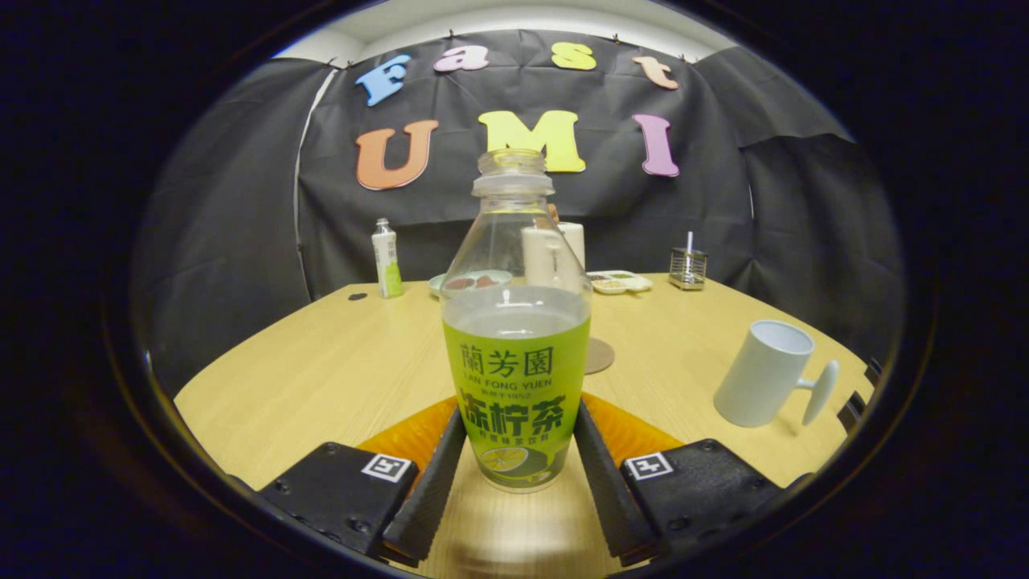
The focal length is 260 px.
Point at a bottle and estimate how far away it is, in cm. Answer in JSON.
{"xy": [516, 290], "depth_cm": 9.0}
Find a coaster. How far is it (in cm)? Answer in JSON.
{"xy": [598, 352], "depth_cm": 30.3}
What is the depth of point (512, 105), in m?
0.625
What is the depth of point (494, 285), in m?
0.090
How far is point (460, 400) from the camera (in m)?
0.108
